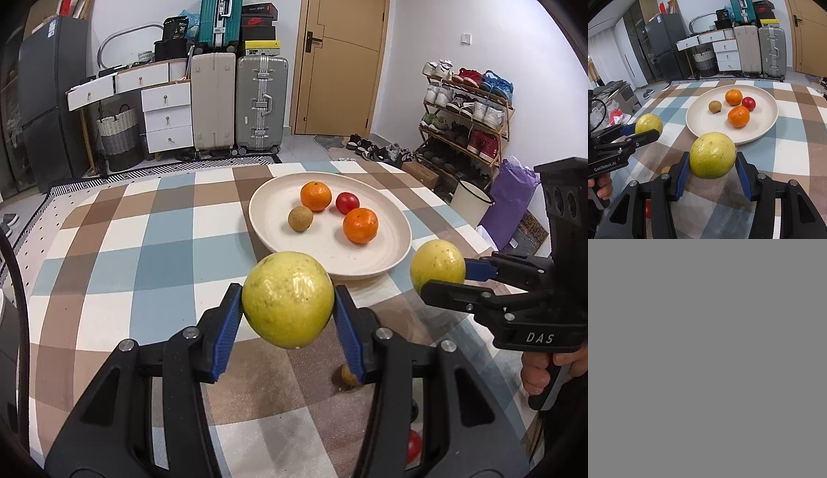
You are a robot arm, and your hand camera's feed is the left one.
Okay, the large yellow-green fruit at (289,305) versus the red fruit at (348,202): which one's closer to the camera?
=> The large yellow-green fruit.
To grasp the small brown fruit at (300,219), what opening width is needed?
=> 0.027 metres.
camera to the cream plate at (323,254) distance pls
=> 0.239 metres.
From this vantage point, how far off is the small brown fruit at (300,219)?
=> 0.250 metres.
